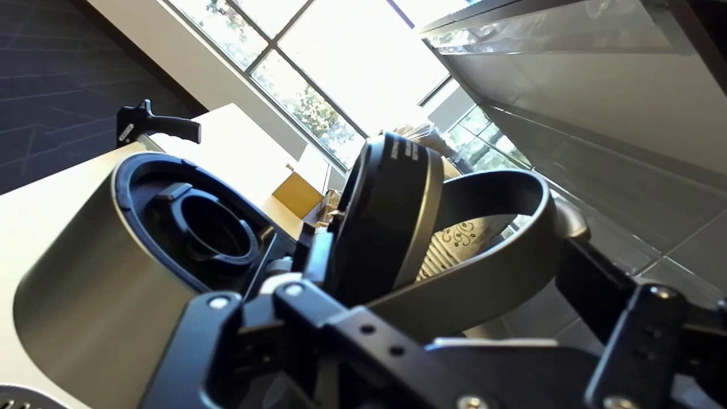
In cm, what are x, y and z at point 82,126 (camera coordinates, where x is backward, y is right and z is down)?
(-218.9, -149.2, -41.8)

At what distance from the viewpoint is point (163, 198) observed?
222 mm

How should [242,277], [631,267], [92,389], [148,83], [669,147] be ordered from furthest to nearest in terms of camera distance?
[148,83], [669,147], [631,267], [242,277], [92,389]

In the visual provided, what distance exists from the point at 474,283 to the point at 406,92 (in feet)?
13.513

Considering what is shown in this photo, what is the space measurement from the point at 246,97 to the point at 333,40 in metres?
0.970

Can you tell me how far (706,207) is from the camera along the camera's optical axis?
508mm

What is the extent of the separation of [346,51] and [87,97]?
88.75 inches

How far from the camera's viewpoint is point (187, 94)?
370.1 cm

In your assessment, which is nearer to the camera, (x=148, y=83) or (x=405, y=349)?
(x=405, y=349)

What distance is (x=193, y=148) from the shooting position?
924mm

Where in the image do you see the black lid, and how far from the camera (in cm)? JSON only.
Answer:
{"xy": [377, 221], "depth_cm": 19.3}

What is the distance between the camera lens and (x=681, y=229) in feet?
1.688

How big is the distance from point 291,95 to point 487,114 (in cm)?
305.2

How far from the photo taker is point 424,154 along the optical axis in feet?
0.711

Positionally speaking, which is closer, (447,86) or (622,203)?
(622,203)

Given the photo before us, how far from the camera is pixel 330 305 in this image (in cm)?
10.8

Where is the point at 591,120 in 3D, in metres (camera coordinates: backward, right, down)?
(-0.771, 0.415, -0.159)

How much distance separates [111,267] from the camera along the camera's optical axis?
0.188 metres
